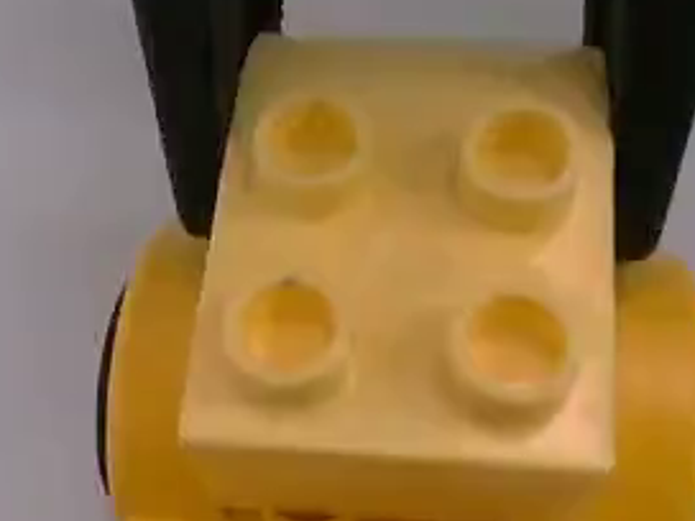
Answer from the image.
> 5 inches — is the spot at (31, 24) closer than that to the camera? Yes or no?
No.
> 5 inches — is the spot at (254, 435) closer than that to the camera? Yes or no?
Yes.
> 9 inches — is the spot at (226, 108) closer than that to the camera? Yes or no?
Yes.
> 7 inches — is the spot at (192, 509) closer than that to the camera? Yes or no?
Yes.
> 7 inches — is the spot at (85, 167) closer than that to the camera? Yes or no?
Yes.
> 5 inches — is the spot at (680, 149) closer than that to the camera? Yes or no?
Yes.
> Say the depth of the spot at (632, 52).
About 3.3 inches.
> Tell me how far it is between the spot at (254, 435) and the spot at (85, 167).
About 3.3 inches.
